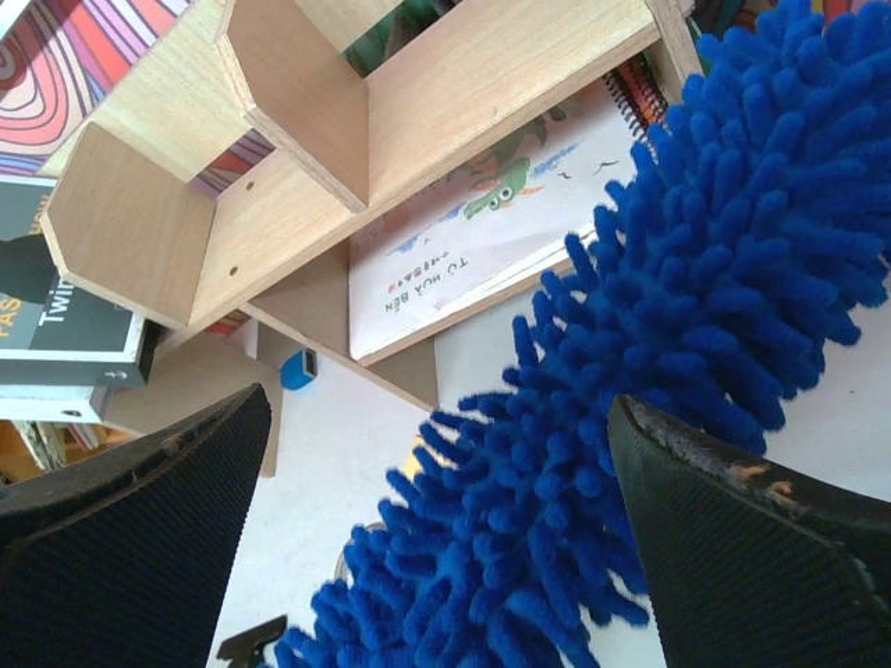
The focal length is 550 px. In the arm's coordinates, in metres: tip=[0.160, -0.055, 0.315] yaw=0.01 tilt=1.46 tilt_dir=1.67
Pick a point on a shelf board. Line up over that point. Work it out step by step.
Shelf board: at (515, 56)
Where the gripper would land: (506, 444)
Offset right in the picture ≈ 0.005 m
Offset up in the picture ≈ 0.240 m
Picture right, in the arm's axes = (cos(yaw), sin(yaw)) = (cos(0.01), sin(0.01)) = (1.000, 0.010)
Picture up, in the arm's axes = (-sin(yaw), cos(yaw)) = (-0.010, 1.000)
Move = offset right × picture right + offset up × picture up = 0.005 × (1.000, 0.010) + 0.240 × (-0.010, 1.000) = (0.003, 0.240) m
New position = tip + move = (0.160, -0.055) + (0.003, 0.240) = (0.163, 0.185) m
Distance to move = √(0.003² + 0.240²) = 0.240 m
Lined up before the move (within 0.02 m)? 0.240 ≥ 0.02, so no
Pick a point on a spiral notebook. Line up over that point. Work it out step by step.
Spiral notebook: at (475, 237)
Where the gripper would land: (506, 444)
Offset right in the picture ≈ -0.093 m
Offset up in the picture ≈ 0.234 m
Picture right, in the arm's axes = (cos(yaw), sin(yaw)) = (cos(0.01), sin(0.01)) = (1.000, 0.010)
Picture up, in the arm's axes = (-sin(yaw), cos(yaw)) = (-0.010, 1.000)
Move = offset right × picture right + offset up × picture up = -0.093 × (1.000, 0.010) + 0.234 × (-0.010, 1.000) = (-0.095, 0.233) m
New position = tip + move = (0.160, -0.055) + (-0.095, 0.233) = (0.065, 0.178) m
Distance to move = √((-0.095)² + 0.233²) = 0.252 m
Lined up before the move (within 0.02 m)? 0.252 ≥ 0.02, so no
